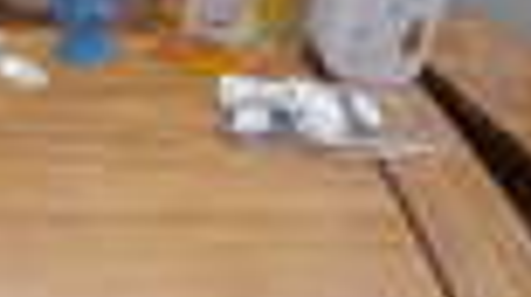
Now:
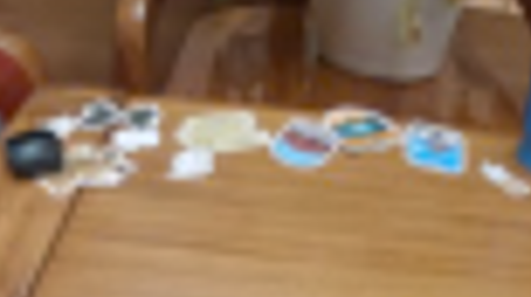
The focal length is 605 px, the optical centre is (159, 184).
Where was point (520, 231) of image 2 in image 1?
[8, 123]
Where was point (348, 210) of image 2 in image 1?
out of view
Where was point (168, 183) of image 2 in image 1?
out of view
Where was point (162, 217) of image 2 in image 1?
out of view
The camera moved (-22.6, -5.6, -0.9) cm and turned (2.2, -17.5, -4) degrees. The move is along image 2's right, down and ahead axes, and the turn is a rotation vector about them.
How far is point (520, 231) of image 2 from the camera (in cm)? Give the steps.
Same point in image 1: (8, 123)
Lens distortion: too large to triangulate
Depth: about 36.0 cm
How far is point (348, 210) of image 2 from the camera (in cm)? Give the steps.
Same point in image 1: out of view, so can't triangulate
Depth: about 38.3 cm
